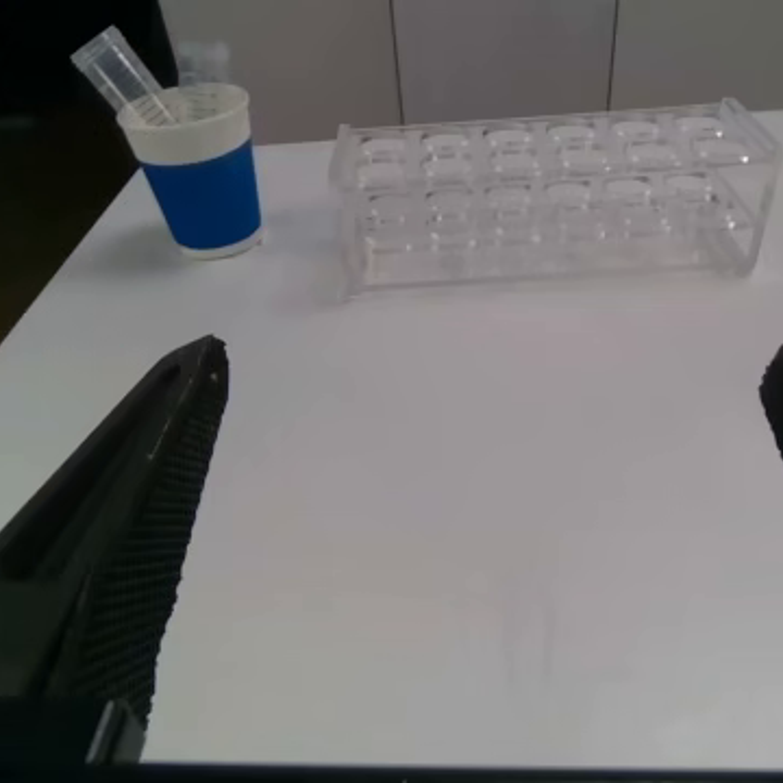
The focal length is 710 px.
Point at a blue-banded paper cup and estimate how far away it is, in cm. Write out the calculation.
Location: (192, 153)
Endpoints: (181, 94), (199, 256)
Apparent size = √((199 − 181)² + (256 − 94)²) = 163 px
Actual size ≈ 10.2 cm
Distance from the camera = focal length × actual size / apparent size = 710 × 10.2 / 163 = 44.4 cm
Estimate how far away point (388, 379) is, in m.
0.355
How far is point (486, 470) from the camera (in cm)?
30.4
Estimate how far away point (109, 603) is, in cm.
7.6
